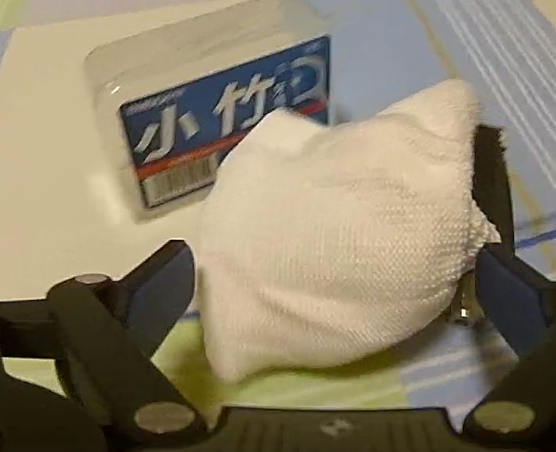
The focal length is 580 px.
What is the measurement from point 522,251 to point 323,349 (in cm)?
8.8

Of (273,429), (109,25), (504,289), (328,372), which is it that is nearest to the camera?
(273,429)

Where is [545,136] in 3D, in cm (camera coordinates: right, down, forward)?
(11.6, -3.6, 23.2)

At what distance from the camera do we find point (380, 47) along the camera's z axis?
0.266m

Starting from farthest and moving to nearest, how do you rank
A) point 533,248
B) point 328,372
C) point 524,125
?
point 524,125 → point 533,248 → point 328,372

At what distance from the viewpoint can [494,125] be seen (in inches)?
9.28

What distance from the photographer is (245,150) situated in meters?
0.179

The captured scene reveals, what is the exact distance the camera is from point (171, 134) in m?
0.182

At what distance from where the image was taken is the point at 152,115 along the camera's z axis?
0.571ft

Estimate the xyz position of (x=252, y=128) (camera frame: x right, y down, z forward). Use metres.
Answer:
(-0.009, -0.033, 0.196)

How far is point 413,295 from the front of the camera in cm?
15.0

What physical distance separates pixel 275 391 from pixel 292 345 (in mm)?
19

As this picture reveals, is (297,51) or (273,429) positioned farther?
(297,51)

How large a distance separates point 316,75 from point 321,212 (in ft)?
0.204

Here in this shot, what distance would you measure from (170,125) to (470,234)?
9.7 cm

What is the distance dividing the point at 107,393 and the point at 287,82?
0.140 metres

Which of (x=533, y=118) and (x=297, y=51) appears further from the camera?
(x=533, y=118)

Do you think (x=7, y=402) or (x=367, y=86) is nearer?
(x=7, y=402)

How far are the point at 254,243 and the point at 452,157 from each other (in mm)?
59

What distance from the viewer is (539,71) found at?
0.843 feet

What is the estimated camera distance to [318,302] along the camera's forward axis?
156 mm

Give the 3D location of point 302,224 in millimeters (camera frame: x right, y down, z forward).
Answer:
(6, 0, 157)

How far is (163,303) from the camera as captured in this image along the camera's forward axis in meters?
0.130
